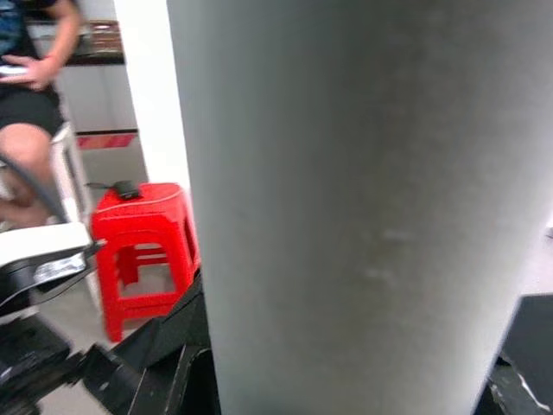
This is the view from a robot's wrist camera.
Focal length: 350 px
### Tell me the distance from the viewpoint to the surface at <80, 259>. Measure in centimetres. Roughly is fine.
approx. 17 centimetres

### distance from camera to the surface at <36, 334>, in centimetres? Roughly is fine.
approx. 17 centimetres

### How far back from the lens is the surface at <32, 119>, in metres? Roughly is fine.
approx. 0.89 metres

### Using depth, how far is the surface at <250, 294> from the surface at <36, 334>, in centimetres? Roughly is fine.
approx. 18 centimetres

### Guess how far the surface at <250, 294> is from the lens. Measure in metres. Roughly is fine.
approx. 0.05 metres

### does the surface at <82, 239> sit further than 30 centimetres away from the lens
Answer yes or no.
no

